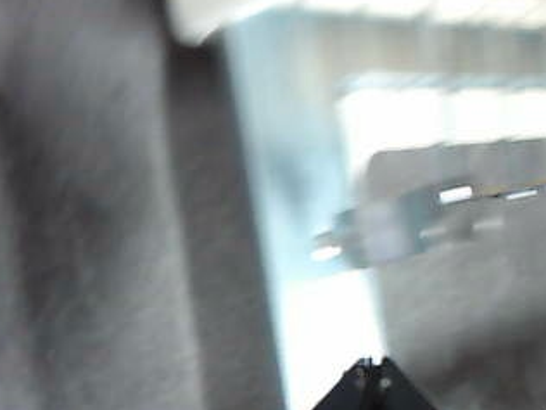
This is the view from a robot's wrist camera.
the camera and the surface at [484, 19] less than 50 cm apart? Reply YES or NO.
YES
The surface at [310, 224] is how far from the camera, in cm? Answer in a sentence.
The surface at [310, 224] is at a depth of 21.4 cm.
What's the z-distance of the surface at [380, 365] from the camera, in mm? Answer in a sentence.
The distance from the camera to the surface at [380, 365] is 125 mm.
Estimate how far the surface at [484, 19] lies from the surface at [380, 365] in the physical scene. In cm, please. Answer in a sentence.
A string stretched from the surface at [380, 365] to the surface at [484, 19] would measure 17.9 cm.
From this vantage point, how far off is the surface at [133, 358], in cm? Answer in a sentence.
The surface at [133, 358] is at a depth of 19.7 cm.
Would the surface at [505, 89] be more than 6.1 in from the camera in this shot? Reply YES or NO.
YES
